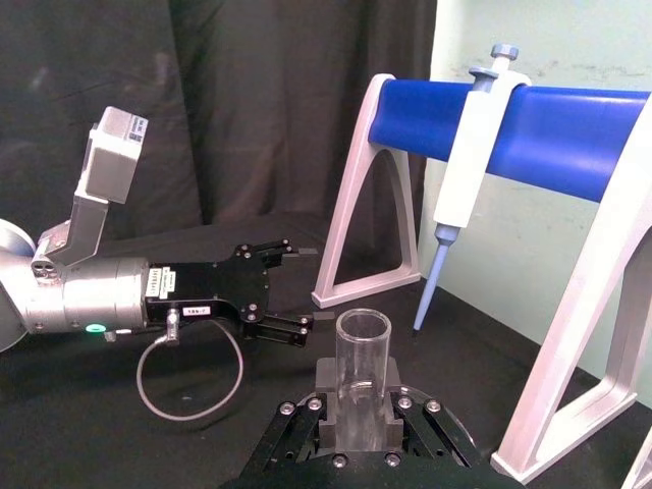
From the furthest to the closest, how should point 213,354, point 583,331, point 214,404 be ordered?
point 213,354
point 214,404
point 583,331

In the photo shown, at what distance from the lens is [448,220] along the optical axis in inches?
12.67

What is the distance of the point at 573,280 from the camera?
10.25 inches

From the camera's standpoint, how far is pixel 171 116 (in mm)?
654

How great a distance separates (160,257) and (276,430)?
1.893ft

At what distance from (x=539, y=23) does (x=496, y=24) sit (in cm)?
8.1

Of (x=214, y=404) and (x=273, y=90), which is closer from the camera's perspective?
(x=214, y=404)

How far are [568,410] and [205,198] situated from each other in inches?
25.11

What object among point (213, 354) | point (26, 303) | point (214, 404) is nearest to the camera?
point (26, 303)

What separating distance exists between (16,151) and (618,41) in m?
0.879

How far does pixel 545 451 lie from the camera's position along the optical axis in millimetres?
315

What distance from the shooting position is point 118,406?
14.17 inches

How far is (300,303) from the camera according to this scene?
525 millimetres

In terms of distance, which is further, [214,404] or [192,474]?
[214,404]

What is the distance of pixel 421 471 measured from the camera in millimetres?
94

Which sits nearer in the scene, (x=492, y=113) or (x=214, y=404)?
(x=492, y=113)

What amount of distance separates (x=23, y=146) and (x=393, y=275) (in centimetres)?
57.2

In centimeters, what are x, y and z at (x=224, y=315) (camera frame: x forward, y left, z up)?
(33.5, 8.4, -5.9)

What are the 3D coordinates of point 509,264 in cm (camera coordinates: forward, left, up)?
(82.1, -37.9, -3.9)

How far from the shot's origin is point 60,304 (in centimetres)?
28.4

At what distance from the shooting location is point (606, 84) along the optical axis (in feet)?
1.940

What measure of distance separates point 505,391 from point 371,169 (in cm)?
60.8

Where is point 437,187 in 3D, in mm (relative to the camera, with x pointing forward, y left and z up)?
(892, -250, 127)
